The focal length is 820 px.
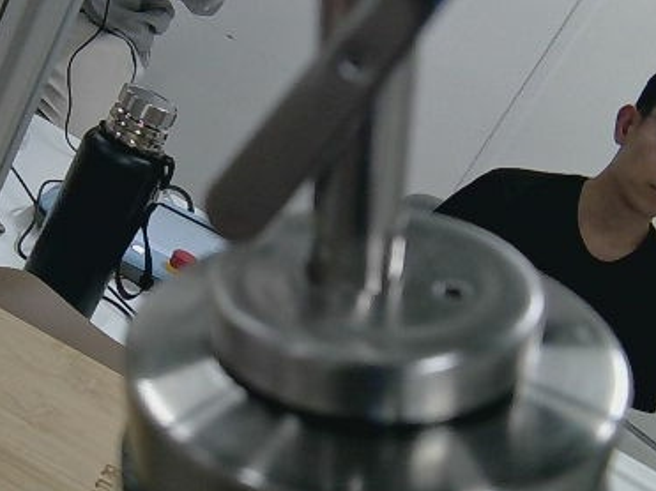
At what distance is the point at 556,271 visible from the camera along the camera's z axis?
1454 mm

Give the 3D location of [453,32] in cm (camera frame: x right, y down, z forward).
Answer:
(33.8, -57.8, 232.2)

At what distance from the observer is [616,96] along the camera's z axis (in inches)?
92.17

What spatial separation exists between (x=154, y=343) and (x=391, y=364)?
0.182ft

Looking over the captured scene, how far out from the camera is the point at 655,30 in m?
2.290

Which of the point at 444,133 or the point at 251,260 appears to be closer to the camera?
the point at 251,260

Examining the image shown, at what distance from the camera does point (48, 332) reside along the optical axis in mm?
487

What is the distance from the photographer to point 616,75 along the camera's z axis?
2.326 metres

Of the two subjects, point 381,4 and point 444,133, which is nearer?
point 381,4

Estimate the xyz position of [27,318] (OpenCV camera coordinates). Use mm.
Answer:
(-183, 44, 484)

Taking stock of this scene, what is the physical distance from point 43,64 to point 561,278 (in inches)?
44.94

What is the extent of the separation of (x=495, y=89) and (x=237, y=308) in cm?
228.5

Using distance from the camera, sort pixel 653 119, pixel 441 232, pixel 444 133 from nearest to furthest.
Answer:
pixel 441 232, pixel 653 119, pixel 444 133

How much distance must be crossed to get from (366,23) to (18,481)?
291 millimetres

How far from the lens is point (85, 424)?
1.348ft

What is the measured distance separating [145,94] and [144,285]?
0.268m

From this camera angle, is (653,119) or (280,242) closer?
(280,242)

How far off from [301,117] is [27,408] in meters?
0.312

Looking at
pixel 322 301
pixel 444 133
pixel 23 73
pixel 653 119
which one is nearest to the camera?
pixel 322 301

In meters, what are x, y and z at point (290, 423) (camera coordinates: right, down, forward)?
(-0.007, 0.034, 0.155)

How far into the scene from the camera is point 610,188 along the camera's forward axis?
1.450 meters

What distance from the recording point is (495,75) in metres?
2.344

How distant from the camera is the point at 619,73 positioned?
2.324 metres
